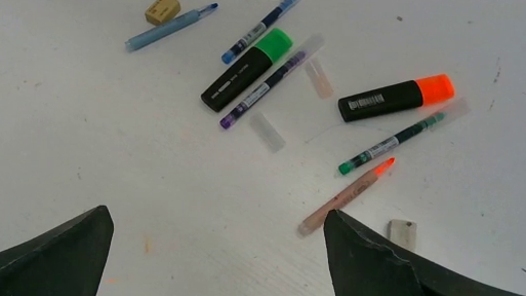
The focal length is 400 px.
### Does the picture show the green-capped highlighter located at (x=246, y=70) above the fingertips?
Yes.

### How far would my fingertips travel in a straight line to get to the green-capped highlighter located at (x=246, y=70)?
Distance is 25.6 cm.

